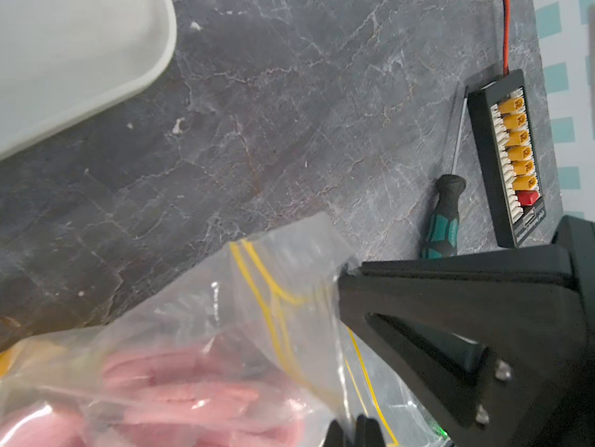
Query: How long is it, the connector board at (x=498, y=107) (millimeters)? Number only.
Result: 140
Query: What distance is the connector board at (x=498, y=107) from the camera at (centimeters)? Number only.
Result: 31.2
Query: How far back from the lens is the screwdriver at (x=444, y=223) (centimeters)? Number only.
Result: 27.6
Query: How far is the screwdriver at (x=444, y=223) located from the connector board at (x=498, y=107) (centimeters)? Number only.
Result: 11.5
